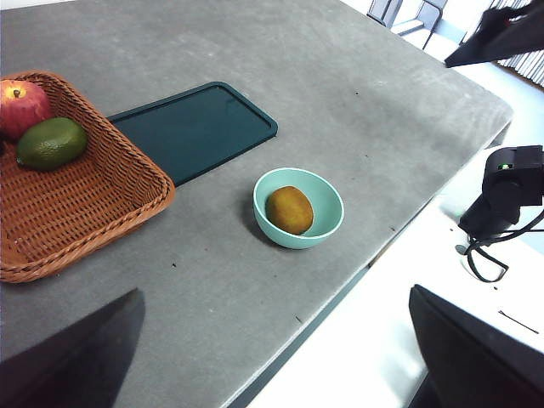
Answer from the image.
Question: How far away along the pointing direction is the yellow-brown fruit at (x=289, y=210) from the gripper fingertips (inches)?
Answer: 14.0 inches.

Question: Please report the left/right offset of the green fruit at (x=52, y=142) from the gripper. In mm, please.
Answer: Around 269 millimeters to the left.

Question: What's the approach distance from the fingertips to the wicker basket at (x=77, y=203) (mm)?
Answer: That'd be 333 millimeters.

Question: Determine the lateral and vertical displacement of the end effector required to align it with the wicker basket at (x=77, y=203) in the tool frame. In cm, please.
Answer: Move the gripper 24.3 centimeters to the left and 9.2 centimeters down.

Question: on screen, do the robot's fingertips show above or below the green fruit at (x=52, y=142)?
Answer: In the picture, the robot's fingertips are below the green fruit at (x=52, y=142).

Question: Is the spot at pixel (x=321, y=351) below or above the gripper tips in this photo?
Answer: In the photo, the spot at pixel (x=321, y=351) is below the gripper tips.

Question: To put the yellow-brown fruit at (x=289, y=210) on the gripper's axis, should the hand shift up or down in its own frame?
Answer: In gripper coordinates, the vertical direction toward the yellow-brown fruit at (x=289, y=210) is down.

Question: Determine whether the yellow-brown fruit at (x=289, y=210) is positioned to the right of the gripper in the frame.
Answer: yes

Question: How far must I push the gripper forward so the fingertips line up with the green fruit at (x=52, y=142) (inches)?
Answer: About 13.8 inches along the axis.

